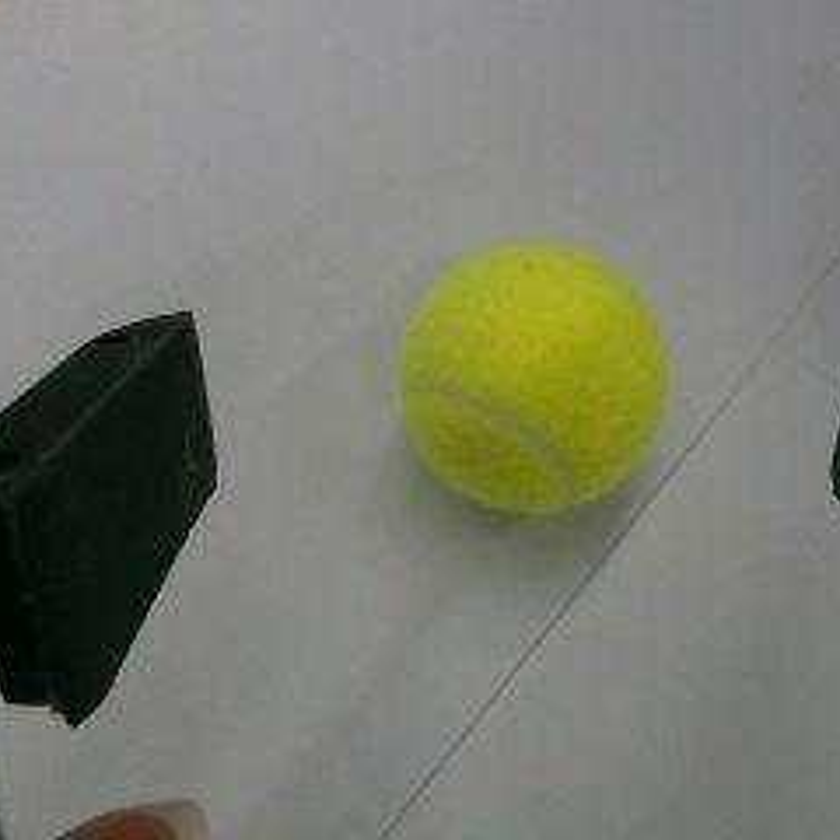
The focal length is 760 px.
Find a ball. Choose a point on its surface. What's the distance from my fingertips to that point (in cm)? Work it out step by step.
Where the fingertips would meet: at (509, 387), depth ≈ 10.8 cm
Ball: at (533, 372), depth ≈ 16.3 cm
Forward = object depth − fingertip depth = 16.3 − 10.8 = 5.5 cm
Right of the fingertips ≈ 0.8 cm
Down from the fingertips ≈ -0.6 cm
Distance = √(forward² + right² + down²) = √(5.5² + 0.8² + (-0.6)²) = 5.6 cm
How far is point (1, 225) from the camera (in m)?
0.237
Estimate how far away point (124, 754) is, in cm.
16.9
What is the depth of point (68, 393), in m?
0.077
